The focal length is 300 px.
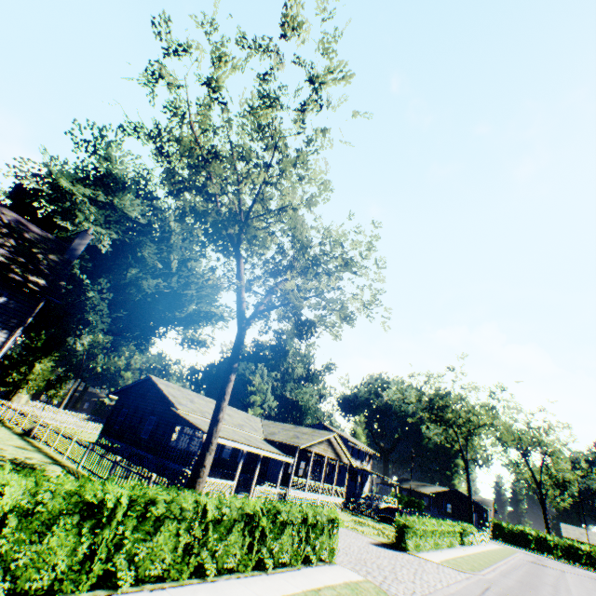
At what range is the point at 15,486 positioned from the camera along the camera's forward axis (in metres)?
5.07

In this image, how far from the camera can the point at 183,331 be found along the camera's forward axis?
55.8m

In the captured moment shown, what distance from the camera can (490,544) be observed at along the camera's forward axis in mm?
39812

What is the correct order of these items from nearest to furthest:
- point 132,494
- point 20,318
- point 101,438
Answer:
point 132,494 < point 20,318 < point 101,438

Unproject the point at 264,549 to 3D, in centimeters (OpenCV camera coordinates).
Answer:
(-106, 784, 927)

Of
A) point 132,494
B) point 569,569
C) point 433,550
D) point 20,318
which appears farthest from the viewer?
point 569,569

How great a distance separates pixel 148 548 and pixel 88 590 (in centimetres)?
114

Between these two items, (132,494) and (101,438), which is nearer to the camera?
(132,494)

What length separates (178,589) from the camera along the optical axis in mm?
6777

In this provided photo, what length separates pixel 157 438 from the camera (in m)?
22.5

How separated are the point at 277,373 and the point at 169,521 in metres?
62.5

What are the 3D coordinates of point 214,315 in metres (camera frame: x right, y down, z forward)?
(-14.70, 3.04, 52.56)

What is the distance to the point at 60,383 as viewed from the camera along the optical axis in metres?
50.4

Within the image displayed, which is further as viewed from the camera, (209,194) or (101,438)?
(101,438)

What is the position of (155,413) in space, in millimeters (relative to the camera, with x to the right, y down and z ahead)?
(-11722, 9431, 24438)

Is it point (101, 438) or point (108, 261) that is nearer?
point (101, 438)

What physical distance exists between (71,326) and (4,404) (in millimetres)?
10603

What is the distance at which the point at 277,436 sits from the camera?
95.2ft

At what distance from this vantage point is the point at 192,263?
5053cm

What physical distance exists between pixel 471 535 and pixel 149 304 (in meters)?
52.9

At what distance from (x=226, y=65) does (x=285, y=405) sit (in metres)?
62.6

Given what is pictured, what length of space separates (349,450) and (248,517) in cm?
4491

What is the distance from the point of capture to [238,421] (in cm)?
2897
